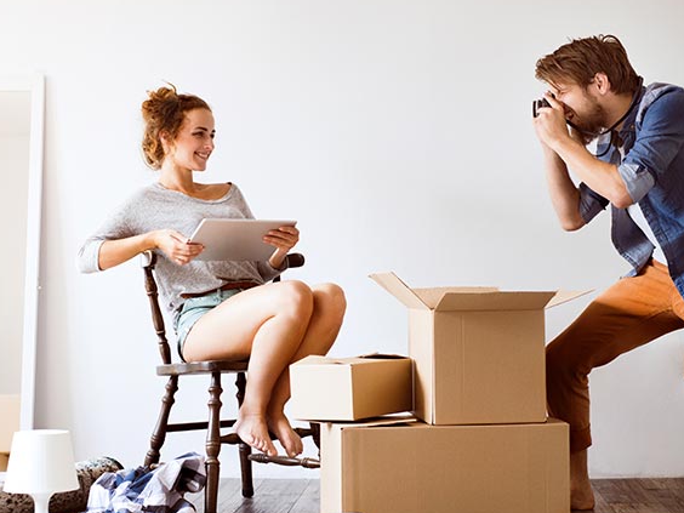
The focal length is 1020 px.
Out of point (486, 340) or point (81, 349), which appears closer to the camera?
point (486, 340)

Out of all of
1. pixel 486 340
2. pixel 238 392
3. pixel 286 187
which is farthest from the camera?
pixel 286 187

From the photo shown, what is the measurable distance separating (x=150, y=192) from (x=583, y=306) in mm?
1532

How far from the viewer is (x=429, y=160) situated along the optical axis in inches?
141

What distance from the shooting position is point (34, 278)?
364 cm

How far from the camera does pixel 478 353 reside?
7.51 feet

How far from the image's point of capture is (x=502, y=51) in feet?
11.8

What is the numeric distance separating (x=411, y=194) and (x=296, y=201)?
41cm

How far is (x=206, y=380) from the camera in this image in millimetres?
3509

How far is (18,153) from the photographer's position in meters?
3.72

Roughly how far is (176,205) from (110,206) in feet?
2.56

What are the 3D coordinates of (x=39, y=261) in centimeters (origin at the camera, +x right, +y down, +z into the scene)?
(-107, 2, 366)

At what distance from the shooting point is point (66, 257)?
367cm

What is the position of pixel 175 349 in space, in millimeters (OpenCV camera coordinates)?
(-595, 334, 3669)

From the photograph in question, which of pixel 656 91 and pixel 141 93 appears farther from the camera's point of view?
pixel 141 93

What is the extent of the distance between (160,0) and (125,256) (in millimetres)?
1297

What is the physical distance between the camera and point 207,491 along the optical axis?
2.52m

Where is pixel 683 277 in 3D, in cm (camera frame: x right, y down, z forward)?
(80, 5, 234)

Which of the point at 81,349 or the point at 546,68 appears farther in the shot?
the point at 81,349

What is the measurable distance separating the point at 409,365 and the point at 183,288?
0.81 metres

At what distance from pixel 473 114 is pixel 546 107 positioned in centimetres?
107

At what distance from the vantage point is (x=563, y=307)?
3.50m

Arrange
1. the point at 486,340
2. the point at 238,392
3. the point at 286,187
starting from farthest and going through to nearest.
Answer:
the point at 286,187 > the point at 238,392 > the point at 486,340
